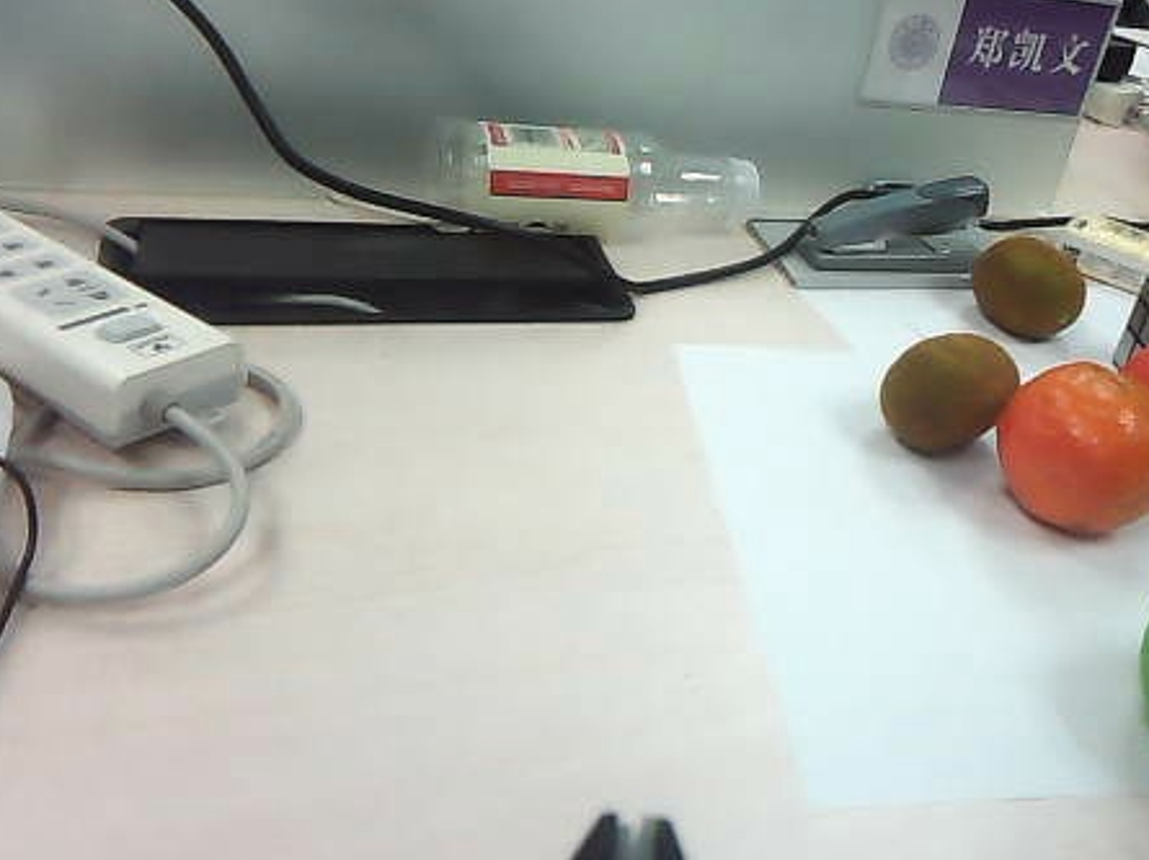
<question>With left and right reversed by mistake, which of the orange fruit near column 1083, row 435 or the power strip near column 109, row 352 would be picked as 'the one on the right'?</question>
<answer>the power strip</answer>
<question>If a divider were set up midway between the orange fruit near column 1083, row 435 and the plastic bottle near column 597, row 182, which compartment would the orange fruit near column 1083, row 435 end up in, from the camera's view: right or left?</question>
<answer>right</answer>
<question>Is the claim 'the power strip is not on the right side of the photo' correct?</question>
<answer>yes</answer>
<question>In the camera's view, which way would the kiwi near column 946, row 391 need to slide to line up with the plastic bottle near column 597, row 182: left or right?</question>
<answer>left</answer>
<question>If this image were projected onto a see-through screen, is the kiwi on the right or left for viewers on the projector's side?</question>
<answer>right</answer>
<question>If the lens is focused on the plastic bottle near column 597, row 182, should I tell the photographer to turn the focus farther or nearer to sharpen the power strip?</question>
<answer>nearer</answer>
